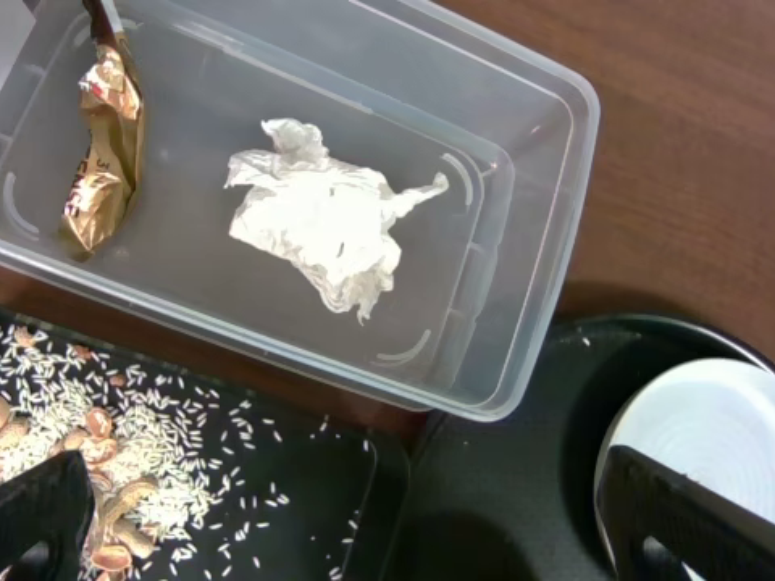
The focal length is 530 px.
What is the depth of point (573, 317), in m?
0.371
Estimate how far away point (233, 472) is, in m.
0.316
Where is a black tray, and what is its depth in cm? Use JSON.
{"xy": [339, 468], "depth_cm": 32.7}
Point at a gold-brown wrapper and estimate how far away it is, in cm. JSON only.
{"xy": [102, 194], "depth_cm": 29.0}
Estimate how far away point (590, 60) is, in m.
0.404
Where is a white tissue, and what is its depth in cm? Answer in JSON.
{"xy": [322, 208], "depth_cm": 29.7}
